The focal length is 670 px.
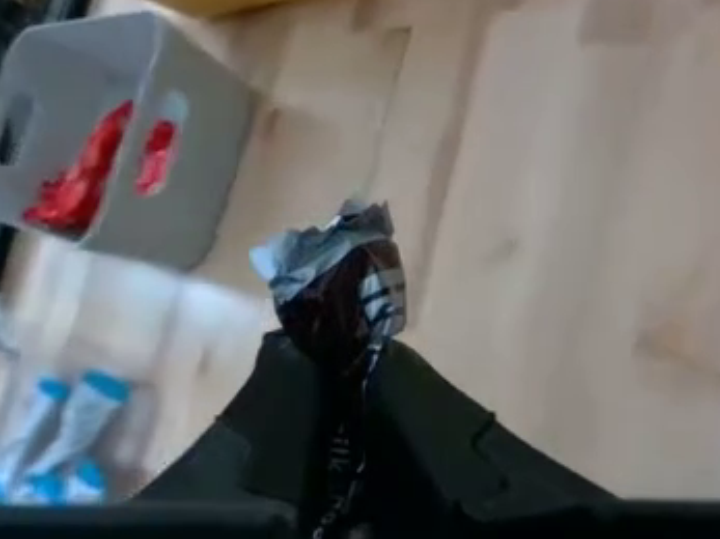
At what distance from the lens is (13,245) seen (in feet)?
1.800

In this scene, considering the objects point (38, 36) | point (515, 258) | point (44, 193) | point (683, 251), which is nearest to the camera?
point (683, 251)

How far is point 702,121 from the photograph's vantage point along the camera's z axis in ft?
0.844

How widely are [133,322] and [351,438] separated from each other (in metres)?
0.365

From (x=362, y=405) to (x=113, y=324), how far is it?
38.7 centimetres

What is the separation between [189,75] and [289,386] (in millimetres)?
310

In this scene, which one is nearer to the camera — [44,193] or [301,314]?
[301,314]

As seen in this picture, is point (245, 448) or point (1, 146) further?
point (1, 146)

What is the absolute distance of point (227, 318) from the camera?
375mm

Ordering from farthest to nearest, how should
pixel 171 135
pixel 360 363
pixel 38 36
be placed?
pixel 38 36 > pixel 171 135 > pixel 360 363

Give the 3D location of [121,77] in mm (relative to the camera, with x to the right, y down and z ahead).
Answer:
(-177, -143, 476)

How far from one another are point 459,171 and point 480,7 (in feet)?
0.271

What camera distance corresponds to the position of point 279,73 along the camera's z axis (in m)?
0.397

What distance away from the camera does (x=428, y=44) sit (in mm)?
337

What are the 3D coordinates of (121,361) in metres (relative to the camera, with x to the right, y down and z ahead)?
(-0.155, 0.060, 0.421)

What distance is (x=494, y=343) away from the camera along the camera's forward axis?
28.2cm

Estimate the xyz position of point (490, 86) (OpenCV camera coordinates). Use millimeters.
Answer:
(58, -83, 311)

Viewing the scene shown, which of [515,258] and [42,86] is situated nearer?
[515,258]

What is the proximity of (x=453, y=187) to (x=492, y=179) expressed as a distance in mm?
19

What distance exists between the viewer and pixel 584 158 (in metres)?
0.279

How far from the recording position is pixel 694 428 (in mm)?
237

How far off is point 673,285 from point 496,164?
87 mm

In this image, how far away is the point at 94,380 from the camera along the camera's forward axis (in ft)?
1.343
